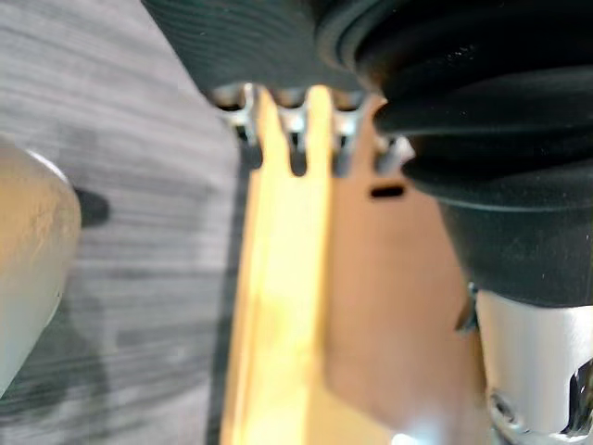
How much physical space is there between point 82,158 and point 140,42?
0.246 metres

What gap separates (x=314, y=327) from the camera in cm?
54.1

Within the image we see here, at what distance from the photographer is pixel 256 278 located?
47.5cm

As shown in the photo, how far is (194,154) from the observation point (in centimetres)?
59.4

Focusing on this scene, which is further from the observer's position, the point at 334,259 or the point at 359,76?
the point at 334,259

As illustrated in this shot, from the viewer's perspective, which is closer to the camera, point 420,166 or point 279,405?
point 420,166

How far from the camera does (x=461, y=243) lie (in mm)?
67

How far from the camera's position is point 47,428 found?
0.458 m

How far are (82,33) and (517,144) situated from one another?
0.671 meters

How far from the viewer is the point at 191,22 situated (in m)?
0.072

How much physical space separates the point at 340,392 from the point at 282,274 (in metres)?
0.245

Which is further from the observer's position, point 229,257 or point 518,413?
point 229,257

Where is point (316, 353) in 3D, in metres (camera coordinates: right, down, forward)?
(0.021, 0.238, 0.546)

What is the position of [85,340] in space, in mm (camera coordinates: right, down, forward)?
(-381, 190, 487)

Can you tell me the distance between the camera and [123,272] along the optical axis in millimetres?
520

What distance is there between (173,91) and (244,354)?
1.704ft

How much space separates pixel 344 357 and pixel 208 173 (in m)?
0.466

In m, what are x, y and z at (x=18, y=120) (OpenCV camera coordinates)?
(-0.438, -0.168, 0.425)

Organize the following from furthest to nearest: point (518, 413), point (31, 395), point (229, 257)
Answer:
point (229, 257), point (31, 395), point (518, 413)

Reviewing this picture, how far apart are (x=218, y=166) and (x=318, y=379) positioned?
0.493 m

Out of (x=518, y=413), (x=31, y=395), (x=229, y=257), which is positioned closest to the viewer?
(x=518, y=413)

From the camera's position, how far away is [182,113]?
57.5 centimetres

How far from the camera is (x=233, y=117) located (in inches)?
5.05
